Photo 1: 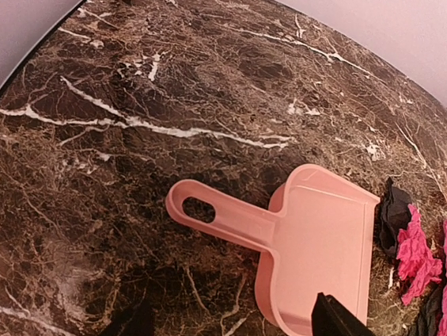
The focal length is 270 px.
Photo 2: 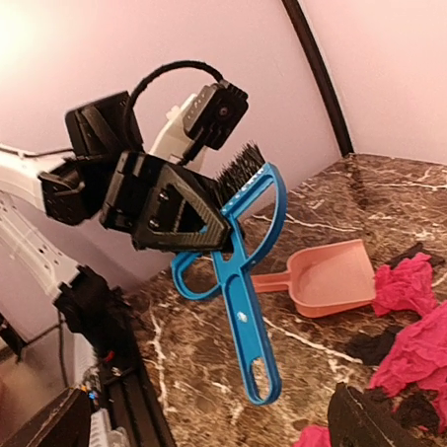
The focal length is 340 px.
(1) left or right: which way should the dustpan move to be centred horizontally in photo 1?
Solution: Left.
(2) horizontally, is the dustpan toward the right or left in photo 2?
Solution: Right.
